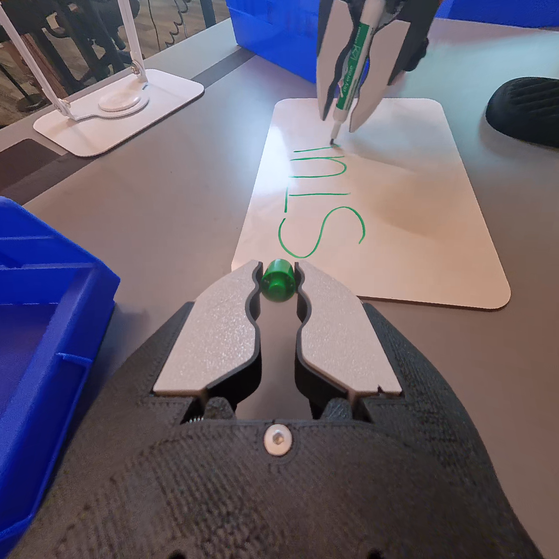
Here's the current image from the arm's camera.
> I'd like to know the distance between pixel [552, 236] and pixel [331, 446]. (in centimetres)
29.6
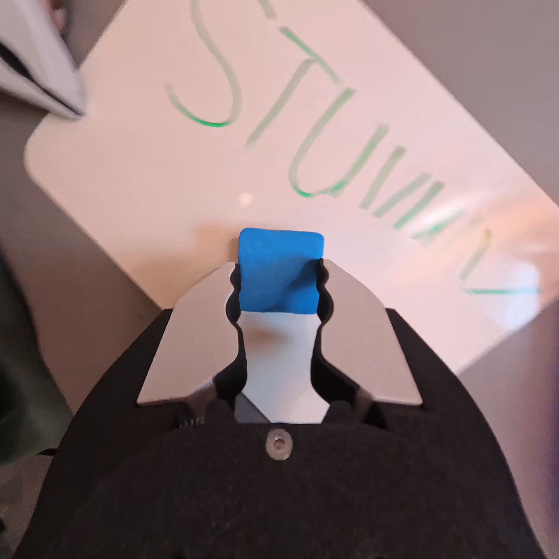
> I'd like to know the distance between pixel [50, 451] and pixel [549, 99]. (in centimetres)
55.7
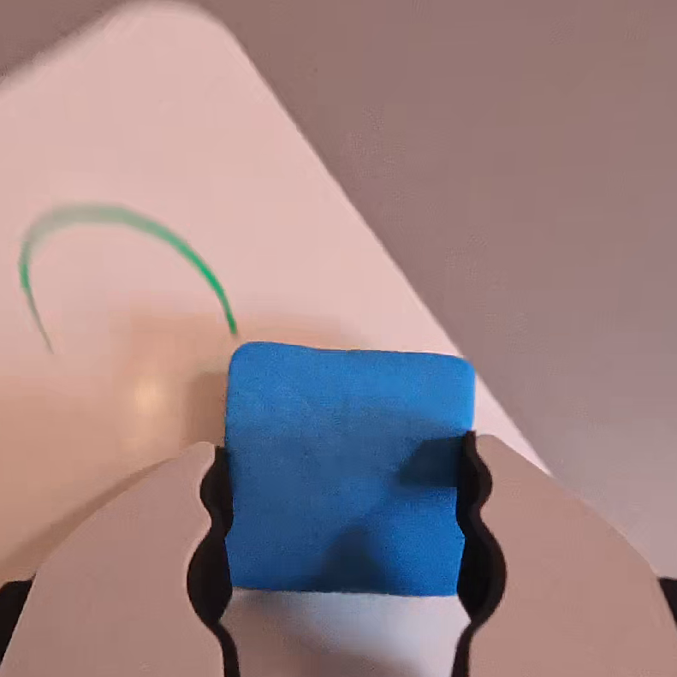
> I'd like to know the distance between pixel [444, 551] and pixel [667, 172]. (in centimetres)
11.3
